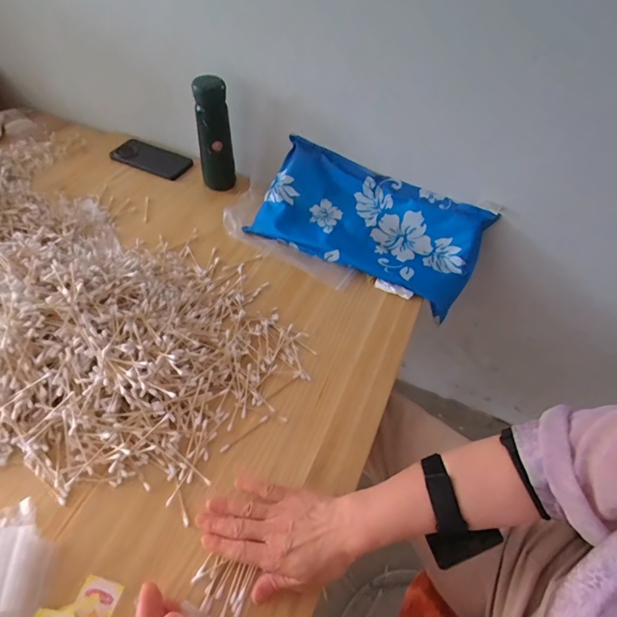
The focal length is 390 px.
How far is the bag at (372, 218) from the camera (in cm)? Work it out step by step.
Edges: (275, 177), (474, 270)
Actual size parallel to the image plane ≈ 36.4 cm
Size in pixels = √((474 - 275)² + (270 - 177)²) = 220 px
Distance = focal length · actual size / size in pixels = 390 · 36.4 / 220 = 64.5 cm
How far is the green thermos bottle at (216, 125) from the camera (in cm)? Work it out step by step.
Edges: (206, 74), (221, 191)
Actual size parallel to the image plane ≈ 20.3 cm
Size in pixels = √((221 - 206)² + (191 - 74)²) = 118 px
Distance = focal length · actual size / size in pixels = 390 · 20.3 / 118 = 67.1 cm
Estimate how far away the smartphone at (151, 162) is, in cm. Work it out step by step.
Edges: (116, 147), (186, 171)
Actual size parallel to the image plane ≈ 14.2 cm
Size in pixels = √((186 - 116)² + (171 - 147)²) = 74 px
Distance = focal length · actual size / size in pixels = 390 · 14.2 / 74 = 74.8 cm
